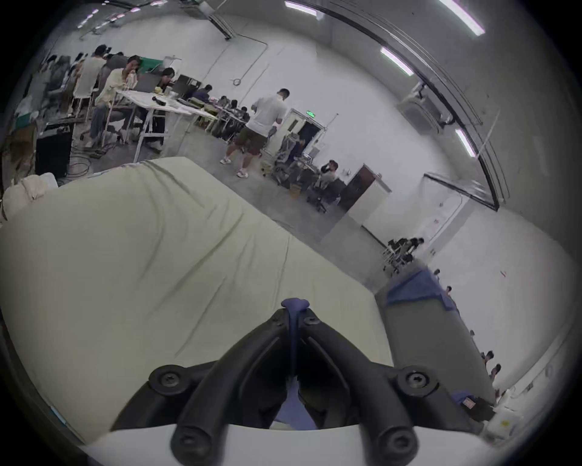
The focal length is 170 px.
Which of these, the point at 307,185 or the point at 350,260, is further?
the point at 307,185

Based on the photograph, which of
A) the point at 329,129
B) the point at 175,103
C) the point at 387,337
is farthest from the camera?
the point at 329,129

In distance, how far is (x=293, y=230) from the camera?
2.63m

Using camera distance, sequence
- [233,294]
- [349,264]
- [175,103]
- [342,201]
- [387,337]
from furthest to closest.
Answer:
[342,201]
[349,264]
[175,103]
[387,337]
[233,294]

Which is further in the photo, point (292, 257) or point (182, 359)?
point (292, 257)

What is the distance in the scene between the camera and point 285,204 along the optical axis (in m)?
3.26

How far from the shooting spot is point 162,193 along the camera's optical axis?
692 mm

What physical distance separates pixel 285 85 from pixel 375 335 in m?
7.74

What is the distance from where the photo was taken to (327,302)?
2.983ft

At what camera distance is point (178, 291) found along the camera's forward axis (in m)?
0.45

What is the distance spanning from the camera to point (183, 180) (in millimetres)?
873

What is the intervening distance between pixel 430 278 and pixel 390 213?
22.719ft

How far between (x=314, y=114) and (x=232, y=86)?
146.14 inches

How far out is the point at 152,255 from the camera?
0.47 metres

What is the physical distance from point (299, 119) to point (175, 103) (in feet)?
18.64

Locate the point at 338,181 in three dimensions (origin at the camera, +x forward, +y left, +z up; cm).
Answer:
(437.2, -125.9, 139.5)

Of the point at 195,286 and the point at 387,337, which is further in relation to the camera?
the point at 387,337

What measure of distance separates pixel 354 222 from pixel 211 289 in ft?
22.84

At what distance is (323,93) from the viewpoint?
5.15 meters

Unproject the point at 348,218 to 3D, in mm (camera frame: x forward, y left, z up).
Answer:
(6652, -2286, 609)

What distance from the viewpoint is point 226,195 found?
108.6 cm

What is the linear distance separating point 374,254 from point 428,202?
4.27m

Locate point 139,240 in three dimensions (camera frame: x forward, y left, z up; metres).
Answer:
(0.462, 0.544, -0.025)
